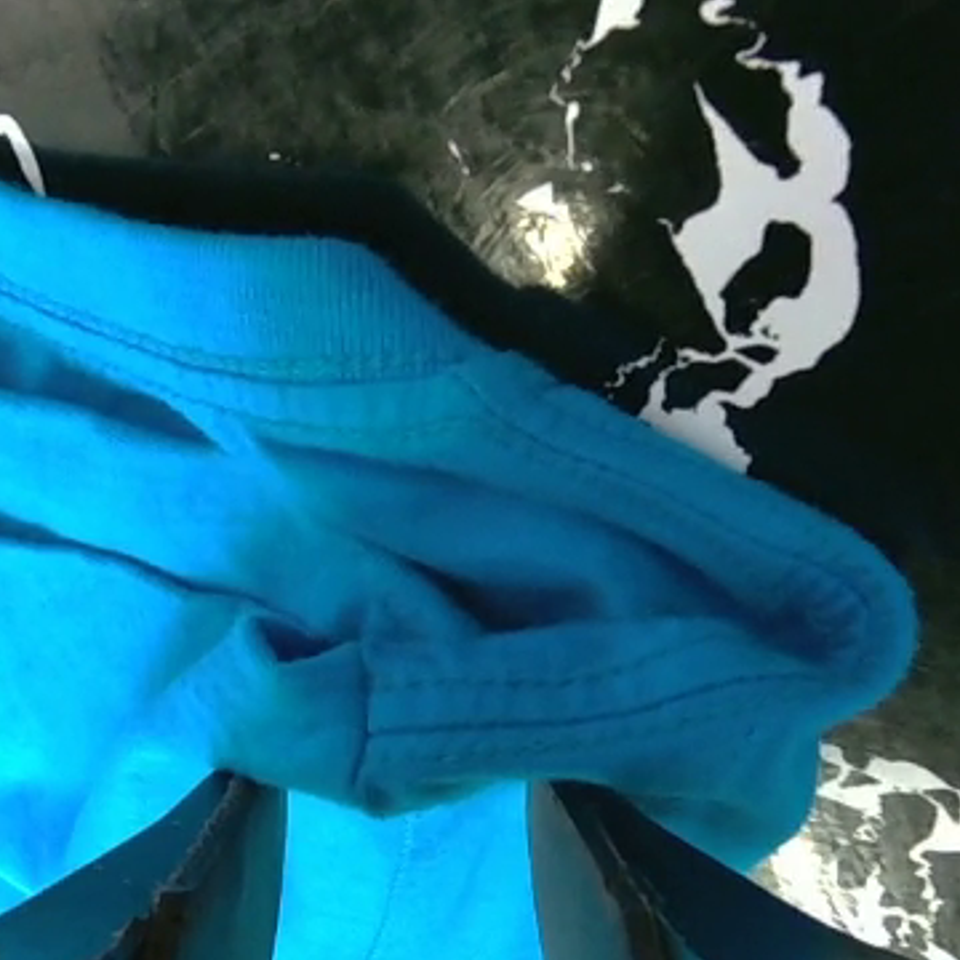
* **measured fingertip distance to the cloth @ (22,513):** 6.6 cm.
